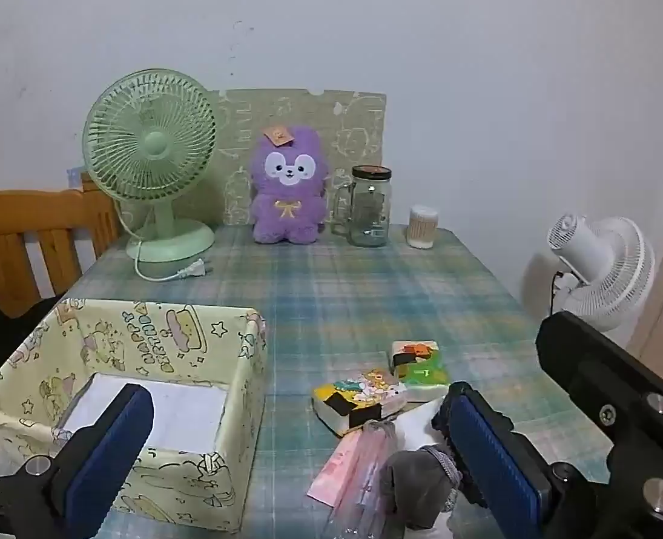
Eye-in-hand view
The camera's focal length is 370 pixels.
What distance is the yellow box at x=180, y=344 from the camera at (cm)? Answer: about 30.4 cm
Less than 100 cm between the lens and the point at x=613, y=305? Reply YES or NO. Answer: YES
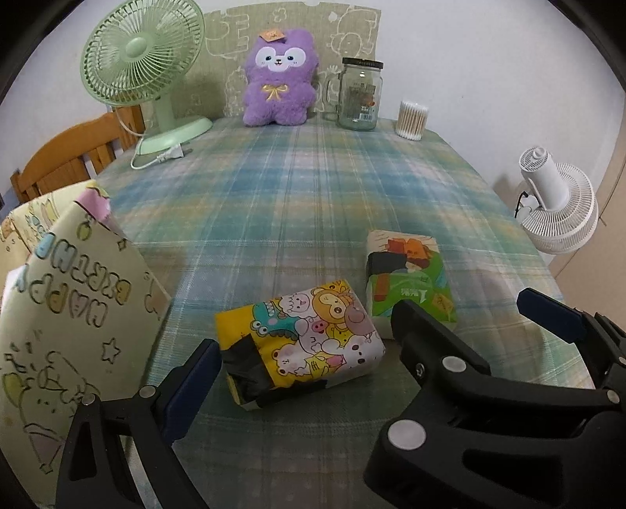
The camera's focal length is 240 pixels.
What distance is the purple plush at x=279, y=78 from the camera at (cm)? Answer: about 30.9 cm
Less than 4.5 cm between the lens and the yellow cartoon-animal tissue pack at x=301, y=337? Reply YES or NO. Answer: NO
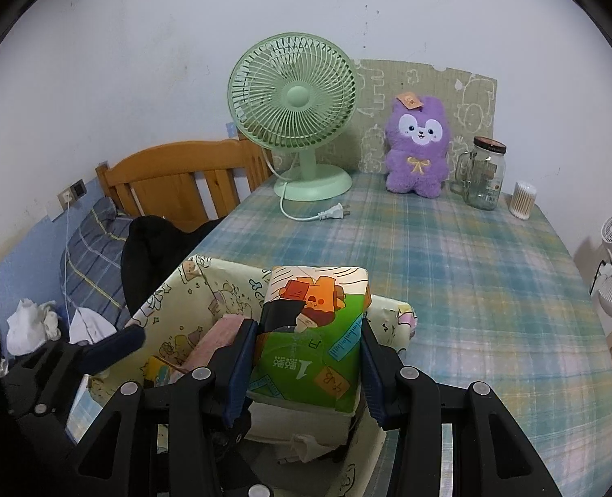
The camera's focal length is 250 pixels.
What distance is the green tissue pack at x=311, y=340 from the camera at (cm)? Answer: about 10.0 cm
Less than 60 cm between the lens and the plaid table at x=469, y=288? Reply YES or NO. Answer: YES
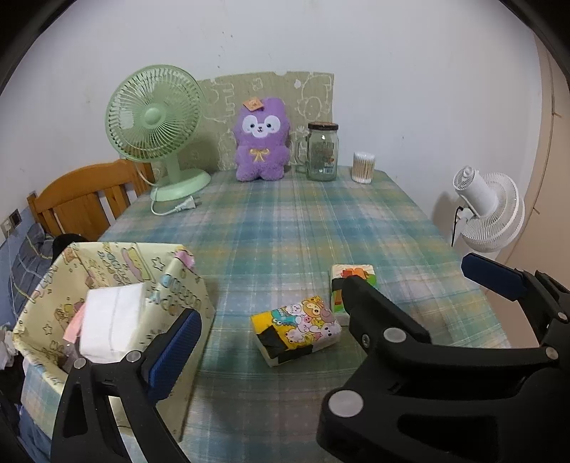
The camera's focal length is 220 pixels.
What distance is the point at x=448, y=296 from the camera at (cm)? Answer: about 23.0 cm
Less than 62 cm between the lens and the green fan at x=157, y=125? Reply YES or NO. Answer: YES
